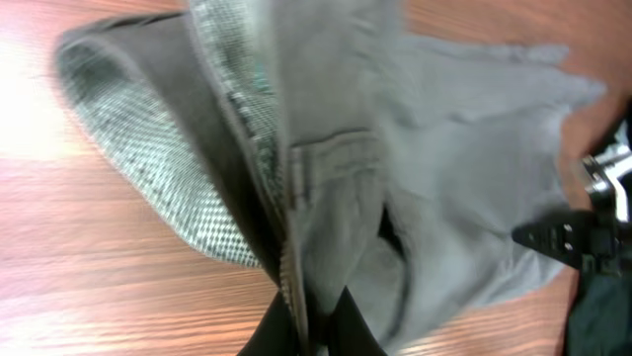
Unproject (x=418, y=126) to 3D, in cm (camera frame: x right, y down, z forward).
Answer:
(10.4, -5.4, 33.0)

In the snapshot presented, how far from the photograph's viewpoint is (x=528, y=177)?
408 millimetres

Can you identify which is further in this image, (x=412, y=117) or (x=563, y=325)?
(x=563, y=325)

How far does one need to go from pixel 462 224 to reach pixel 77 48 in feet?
1.268

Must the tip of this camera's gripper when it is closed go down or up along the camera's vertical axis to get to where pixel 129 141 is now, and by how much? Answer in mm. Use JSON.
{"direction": "up", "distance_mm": 59}

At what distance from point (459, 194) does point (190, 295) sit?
29.7 centimetres

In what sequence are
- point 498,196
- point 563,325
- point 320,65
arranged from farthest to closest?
point 563,325 > point 498,196 > point 320,65

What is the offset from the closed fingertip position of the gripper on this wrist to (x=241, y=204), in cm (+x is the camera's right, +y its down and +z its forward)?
(-5.9, -1.4, 15.8)

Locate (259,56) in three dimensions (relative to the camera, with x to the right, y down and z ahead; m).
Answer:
(-0.047, -0.098, 0.259)

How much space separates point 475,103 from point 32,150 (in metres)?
0.402

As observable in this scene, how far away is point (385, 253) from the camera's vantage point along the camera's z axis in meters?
0.313

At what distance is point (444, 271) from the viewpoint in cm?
34.9

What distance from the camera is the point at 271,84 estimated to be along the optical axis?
0.866 ft

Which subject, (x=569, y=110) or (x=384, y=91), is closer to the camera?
(x=384, y=91)

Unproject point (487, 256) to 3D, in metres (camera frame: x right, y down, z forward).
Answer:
(0.204, 0.093, 0.382)

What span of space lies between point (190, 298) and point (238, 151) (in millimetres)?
130

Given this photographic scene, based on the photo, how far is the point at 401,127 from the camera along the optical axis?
321 mm

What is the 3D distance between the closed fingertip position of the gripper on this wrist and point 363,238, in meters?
0.213

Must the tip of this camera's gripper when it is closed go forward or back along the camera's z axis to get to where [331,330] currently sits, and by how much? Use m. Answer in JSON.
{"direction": "back", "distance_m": 0.031}

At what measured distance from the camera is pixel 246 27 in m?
0.253

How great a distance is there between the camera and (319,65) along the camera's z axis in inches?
11.15

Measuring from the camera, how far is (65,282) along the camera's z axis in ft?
0.760

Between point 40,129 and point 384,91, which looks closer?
point 40,129

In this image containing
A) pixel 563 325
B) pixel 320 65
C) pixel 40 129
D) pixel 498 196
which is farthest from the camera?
pixel 563 325

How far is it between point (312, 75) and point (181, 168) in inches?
5.31

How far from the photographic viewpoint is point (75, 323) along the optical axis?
238mm

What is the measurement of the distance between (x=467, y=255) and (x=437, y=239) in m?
0.054
